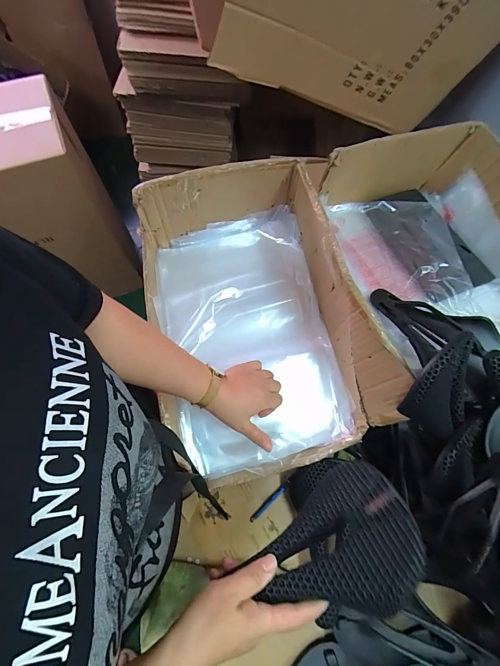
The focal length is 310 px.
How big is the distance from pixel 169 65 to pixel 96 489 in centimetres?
81.4

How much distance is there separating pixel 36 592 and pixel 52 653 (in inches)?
1.18

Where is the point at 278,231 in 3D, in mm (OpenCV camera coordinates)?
(55, -196, 592)

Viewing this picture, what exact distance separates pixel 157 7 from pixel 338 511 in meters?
0.934

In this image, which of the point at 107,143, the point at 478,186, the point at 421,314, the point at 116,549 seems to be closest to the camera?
the point at 116,549

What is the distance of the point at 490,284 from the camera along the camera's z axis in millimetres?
572

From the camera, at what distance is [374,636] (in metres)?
0.423

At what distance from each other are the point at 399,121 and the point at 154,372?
2.511 feet

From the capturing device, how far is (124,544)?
0.643ft

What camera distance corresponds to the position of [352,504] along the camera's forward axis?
1.078 ft

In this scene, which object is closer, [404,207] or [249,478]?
[249,478]

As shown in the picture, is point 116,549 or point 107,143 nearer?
point 116,549

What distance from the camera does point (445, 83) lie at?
0.608 meters

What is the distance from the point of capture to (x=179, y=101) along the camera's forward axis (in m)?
0.711

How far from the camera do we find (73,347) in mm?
208

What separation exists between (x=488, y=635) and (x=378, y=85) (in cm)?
92.3

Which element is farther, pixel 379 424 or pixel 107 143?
pixel 107 143

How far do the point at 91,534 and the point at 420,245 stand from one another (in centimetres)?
64.4

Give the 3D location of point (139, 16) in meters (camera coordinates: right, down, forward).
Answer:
(-0.226, -0.646, 0.624)

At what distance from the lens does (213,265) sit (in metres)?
0.589

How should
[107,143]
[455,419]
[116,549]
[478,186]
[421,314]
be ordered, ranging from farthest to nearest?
[107,143] > [478,186] > [421,314] > [455,419] > [116,549]

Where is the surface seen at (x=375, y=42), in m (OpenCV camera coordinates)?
(0.206, -0.478, 0.502)

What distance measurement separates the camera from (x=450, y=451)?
39.1 centimetres
